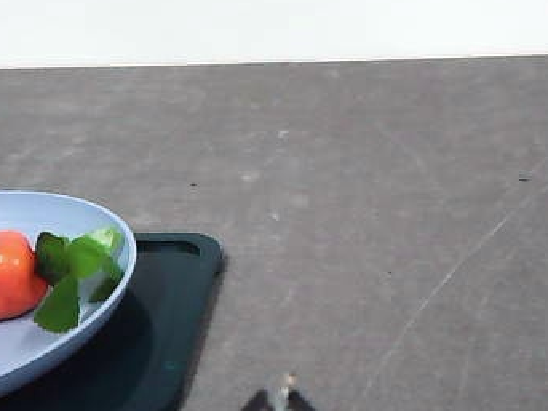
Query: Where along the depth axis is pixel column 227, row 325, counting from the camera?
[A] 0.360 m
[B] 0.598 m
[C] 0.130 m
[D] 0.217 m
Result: A
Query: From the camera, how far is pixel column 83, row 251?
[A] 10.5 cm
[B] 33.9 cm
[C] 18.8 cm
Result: B
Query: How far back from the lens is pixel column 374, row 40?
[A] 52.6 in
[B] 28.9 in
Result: B
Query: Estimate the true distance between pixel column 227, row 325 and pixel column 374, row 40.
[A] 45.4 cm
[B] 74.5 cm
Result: A
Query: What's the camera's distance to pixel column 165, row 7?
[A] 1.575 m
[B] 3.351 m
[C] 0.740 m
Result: C
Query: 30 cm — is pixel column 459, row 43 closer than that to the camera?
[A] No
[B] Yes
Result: A
